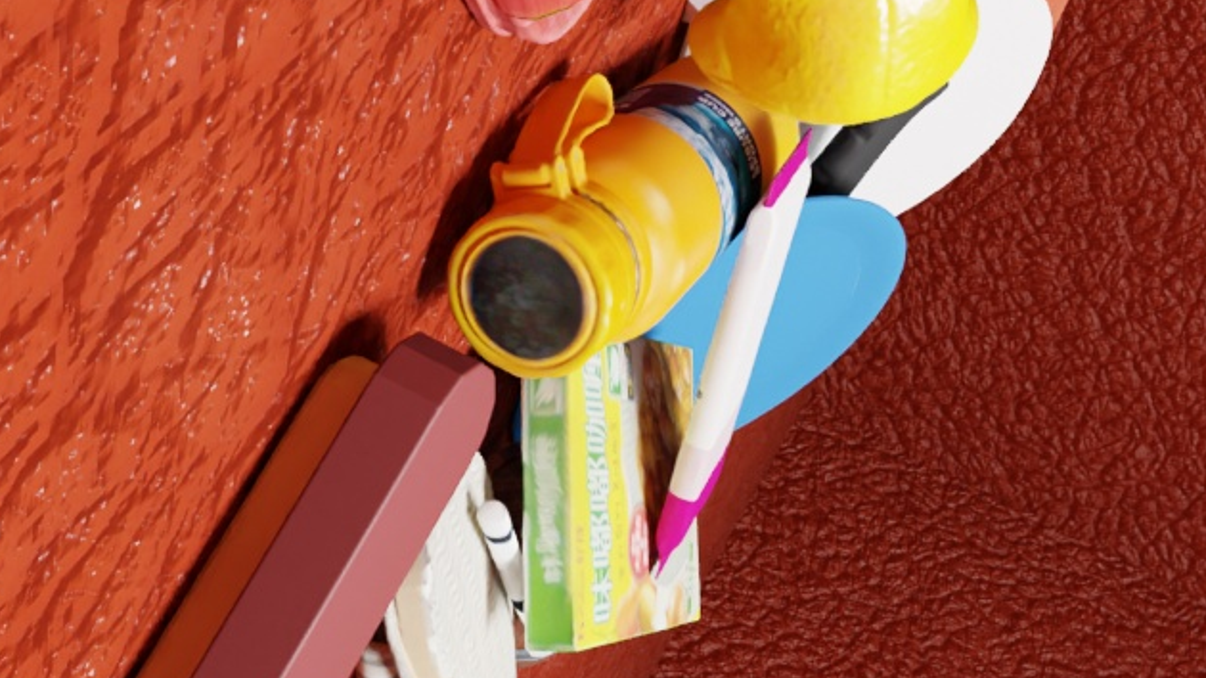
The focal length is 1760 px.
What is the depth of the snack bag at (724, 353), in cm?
74.7
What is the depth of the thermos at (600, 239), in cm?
68.6
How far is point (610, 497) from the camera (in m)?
0.755
